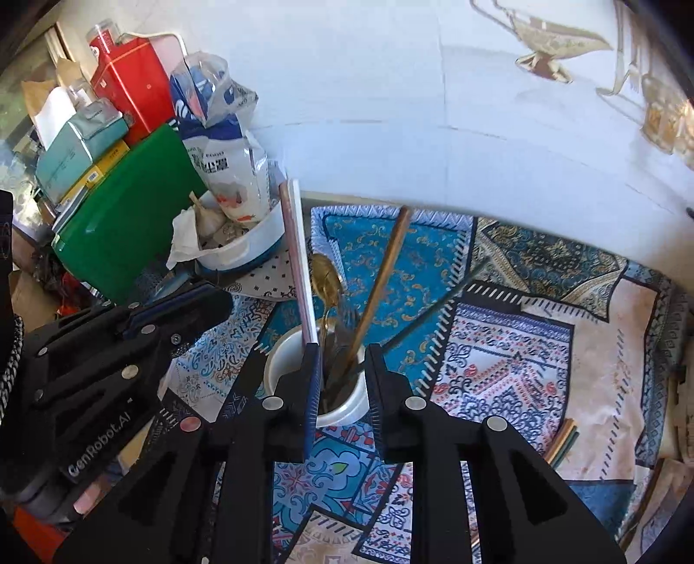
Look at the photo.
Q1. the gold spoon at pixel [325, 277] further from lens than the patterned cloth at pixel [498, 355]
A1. no

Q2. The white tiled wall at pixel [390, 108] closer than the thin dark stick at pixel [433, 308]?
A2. yes

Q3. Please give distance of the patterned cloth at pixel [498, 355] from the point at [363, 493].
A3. approximately 214 mm

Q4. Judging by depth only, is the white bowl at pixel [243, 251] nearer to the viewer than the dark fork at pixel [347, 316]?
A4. no

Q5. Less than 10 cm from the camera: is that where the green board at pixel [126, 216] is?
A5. no

